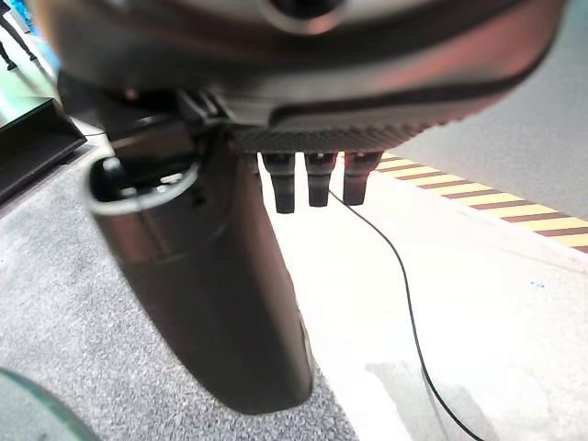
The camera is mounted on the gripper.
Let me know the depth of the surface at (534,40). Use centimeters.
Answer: 5.0
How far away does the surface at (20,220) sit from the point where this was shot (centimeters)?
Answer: 98.1
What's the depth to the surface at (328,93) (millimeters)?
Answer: 49
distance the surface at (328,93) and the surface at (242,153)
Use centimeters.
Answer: 2.2
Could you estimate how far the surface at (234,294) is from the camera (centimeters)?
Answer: 6.3
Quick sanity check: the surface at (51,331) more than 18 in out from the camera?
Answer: yes
